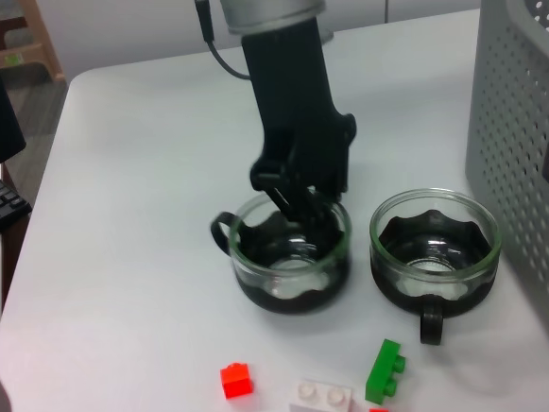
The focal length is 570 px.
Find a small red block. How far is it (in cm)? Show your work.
Position in the image: (235, 381)
Edge pixels: (222, 382), (248, 376)
Apparent span = √((248 − 222)² + (382 − 376)²) = 27 px
Real span ≈ 1.4 cm
Distance = focal length × real span ÷ apparent span = 570 × 1.4 ÷ 27 = 29.6 cm
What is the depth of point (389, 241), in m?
0.368
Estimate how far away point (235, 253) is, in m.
0.345
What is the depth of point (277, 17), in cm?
29.6
